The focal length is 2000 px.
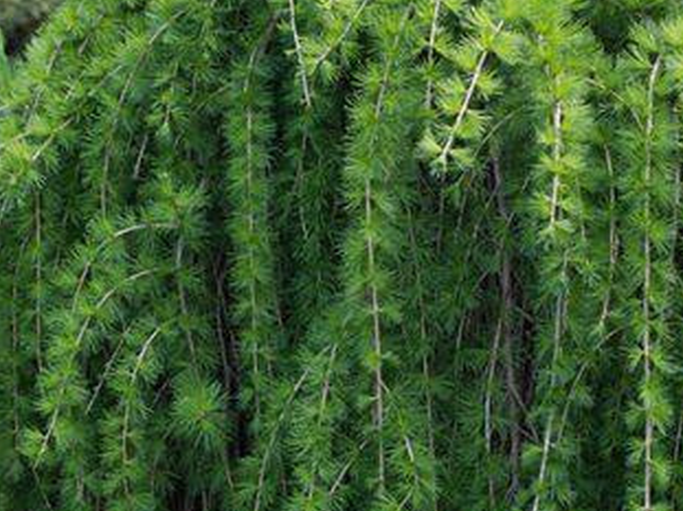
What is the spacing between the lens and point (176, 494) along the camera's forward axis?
242 cm

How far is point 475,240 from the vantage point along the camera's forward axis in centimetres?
222

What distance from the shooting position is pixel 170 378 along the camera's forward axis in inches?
90.9

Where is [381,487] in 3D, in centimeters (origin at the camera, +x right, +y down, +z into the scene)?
(4, 24, 208)

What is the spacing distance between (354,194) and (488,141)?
0.49 feet

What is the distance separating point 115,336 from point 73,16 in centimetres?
39

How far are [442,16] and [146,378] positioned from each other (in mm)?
511

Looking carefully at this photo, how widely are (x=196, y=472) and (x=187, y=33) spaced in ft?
1.67

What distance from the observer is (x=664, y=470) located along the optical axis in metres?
2.01

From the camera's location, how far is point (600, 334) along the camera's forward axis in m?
2.05

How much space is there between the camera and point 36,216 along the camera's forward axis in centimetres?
231

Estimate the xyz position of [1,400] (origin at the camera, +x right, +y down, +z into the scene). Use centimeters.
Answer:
(-40, 17, 233)

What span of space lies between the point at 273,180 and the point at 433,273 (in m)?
0.21

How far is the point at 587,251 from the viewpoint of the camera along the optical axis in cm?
205

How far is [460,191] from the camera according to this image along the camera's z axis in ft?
7.15

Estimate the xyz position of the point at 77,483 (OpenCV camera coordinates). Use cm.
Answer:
(-30, 26, 225)

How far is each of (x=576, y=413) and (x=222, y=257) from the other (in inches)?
18.0

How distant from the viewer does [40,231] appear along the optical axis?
2.32 meters
